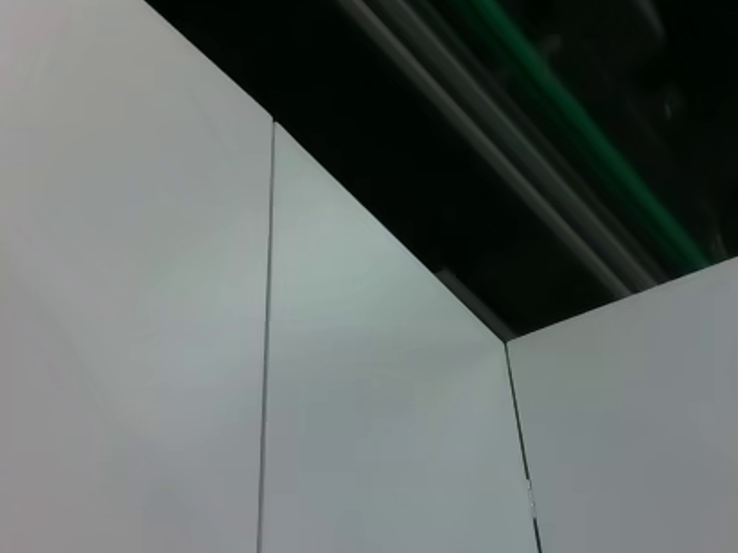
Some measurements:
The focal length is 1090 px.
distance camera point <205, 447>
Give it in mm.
711 millimetres.
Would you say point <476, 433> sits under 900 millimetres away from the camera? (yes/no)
No.
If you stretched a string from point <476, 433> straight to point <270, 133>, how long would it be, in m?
0.373 metres.
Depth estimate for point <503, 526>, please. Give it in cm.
106.9 centimetres.
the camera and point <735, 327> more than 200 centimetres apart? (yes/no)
No.
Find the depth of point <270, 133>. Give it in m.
1.039 metres.
